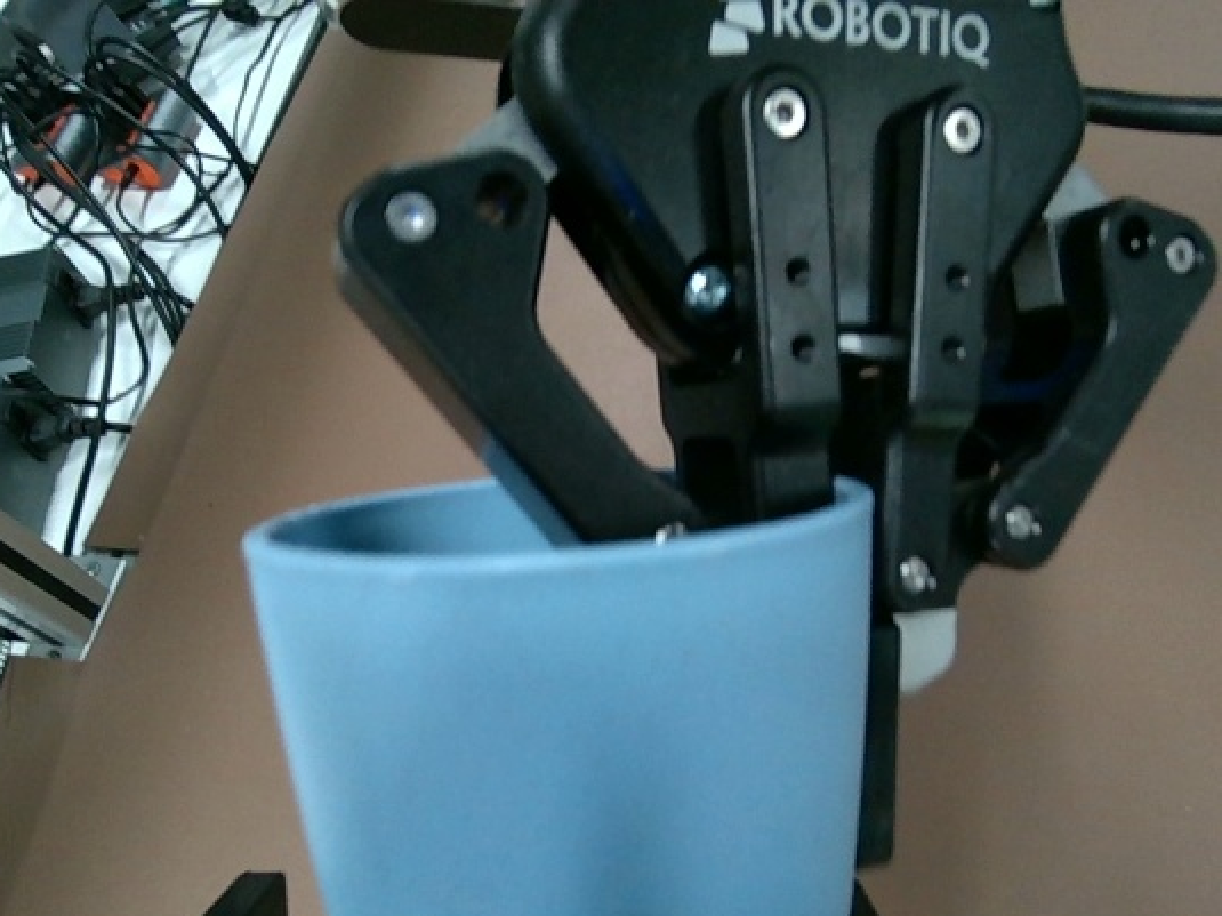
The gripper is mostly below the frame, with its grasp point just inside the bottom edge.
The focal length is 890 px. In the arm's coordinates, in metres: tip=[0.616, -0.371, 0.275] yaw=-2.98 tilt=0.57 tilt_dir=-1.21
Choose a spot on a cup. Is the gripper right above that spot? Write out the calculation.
Cup: at (572, 759)
Where the gripper would land: (552, 892)
Error right in the picture ~ 0.017 m
Error up in the picture ~ 0.004 m
Picture right, in the arm's axes = (cos(yaw), sin(yaw)) = (cos(-2.98), sin(-2.98)) = (-0.987, -0.161)
Picture up, in the arm's axes = (-sin(yaw), cos(yaw)) = (0.161, -0.987)
Move = error right * picture right + error up * picture up = 0.017 * (-0.987, -0.161) + 0.004 * (0.161, -0.987) = (-0.016, -0.007) m
New position = tip + move = (0.616, -0.371) + (-0.016, -0.007) = (0.600, -0.378) m
Distance to move = sqrt((-0.016)**2 + (-0.007)**2) = 0.017 m
Lined up (within 0.02 m)? 0.017 < 0.02, so yes
